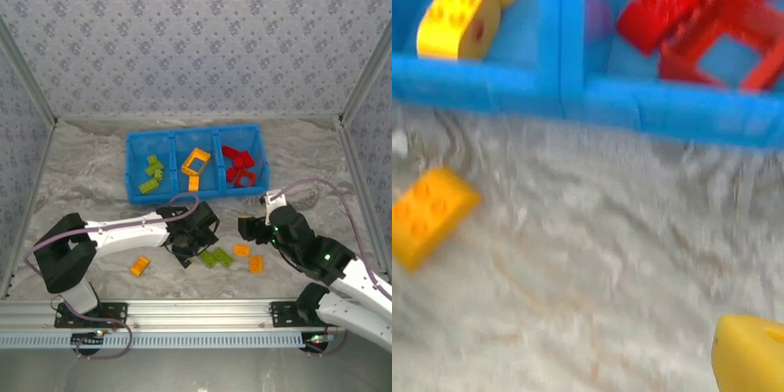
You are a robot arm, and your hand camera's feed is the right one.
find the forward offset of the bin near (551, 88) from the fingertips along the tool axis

172 millimeters

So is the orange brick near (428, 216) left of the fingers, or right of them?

Left

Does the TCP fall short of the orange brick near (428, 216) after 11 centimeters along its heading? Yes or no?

Yes

